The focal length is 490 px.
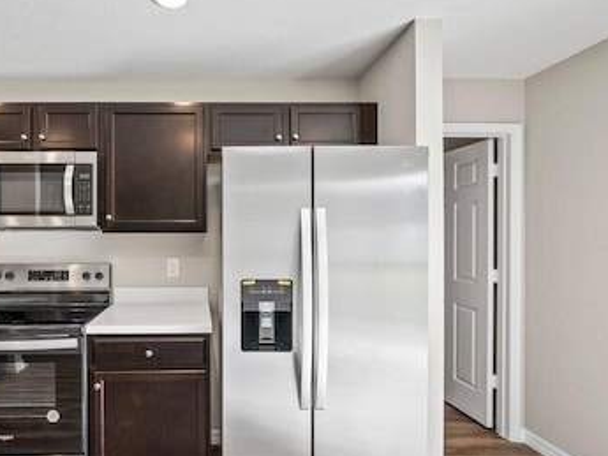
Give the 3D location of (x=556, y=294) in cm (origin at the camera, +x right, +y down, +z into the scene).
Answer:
(147, 42, 332)

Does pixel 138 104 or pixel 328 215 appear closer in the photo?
pixel 328 215

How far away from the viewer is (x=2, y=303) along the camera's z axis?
272cm

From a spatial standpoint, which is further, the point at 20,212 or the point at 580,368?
the point at 580,368

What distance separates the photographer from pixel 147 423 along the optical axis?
2344mm

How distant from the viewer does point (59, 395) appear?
2.20 m

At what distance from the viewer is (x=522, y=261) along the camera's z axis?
3570 mm

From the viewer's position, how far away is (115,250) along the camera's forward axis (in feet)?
9.73

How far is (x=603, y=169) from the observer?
3.00 meters

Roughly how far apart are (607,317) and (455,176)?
148 centimetres

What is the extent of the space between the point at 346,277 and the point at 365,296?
0.12 metres

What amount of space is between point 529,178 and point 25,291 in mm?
3295

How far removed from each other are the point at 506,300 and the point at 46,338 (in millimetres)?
2897

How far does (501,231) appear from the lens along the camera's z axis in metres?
3.61

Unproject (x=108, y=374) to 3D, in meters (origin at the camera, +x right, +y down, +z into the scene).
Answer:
(-0.99, 0.74, 2.30)

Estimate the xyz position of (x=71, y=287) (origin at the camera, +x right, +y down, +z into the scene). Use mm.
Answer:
(-1453, 376, 2826)

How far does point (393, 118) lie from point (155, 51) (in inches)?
52.4

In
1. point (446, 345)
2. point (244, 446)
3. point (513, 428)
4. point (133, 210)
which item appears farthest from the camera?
point (446, 345)

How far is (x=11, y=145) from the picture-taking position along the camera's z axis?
257 cm

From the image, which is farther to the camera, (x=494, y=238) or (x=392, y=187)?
(x=494, y=238)

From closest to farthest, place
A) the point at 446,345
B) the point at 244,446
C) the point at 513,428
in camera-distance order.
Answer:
the point at 244,446 < the point at 513,428 < the point at 446,345

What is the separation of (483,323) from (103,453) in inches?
106

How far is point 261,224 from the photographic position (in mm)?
2176
